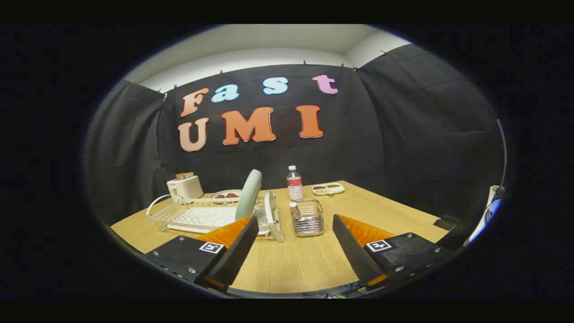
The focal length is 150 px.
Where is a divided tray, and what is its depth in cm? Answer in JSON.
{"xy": [328, 189], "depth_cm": 69.1}
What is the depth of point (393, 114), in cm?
72.8
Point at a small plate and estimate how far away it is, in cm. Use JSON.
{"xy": [225, 194], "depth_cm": 76.3}
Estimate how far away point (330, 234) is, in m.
0.322
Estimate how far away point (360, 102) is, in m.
0.859
